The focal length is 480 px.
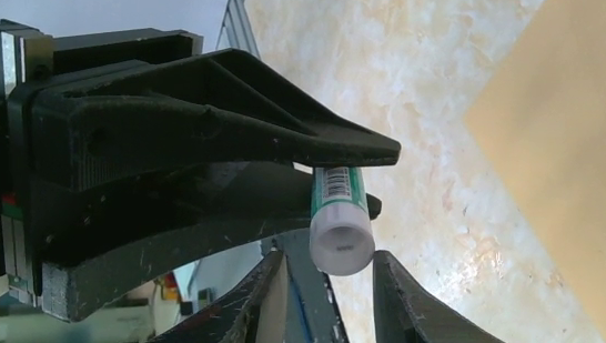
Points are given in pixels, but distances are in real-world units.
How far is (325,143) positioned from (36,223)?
0.292 feet

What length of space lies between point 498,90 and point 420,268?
0.13 meters

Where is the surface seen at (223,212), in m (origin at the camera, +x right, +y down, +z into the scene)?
(-0.027, 0.014, 0.169)

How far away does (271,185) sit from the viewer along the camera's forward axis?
191 millimetres

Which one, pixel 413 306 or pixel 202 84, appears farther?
pixel 202 84

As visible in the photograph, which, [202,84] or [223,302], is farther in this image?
[202,84]

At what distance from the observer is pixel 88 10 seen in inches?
29.46

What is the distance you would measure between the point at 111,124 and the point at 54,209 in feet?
0.10

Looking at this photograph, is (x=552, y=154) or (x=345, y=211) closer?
(x=345, y=211)

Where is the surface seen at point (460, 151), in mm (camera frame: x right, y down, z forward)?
(95, -12, 284)

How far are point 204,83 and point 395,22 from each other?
0.22m

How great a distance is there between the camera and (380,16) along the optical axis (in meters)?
0.37

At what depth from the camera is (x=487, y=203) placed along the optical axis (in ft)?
0.86

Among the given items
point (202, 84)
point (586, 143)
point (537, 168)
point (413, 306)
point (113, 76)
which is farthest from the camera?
point (537, 168)

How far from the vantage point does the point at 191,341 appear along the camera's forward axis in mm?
78

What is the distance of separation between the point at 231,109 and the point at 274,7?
454 millimetres

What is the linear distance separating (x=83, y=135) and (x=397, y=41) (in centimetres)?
27.6

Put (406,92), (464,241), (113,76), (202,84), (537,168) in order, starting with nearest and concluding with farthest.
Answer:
(113,76)
(202,84)
(537,168)
(464,241)
(406,92)

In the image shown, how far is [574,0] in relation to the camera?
0.21 metres

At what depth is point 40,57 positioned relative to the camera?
123 millimetres

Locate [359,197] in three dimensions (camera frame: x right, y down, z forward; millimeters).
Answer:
(19, 8, 157)

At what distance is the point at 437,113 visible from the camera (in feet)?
1.00

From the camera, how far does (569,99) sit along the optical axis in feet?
0.70
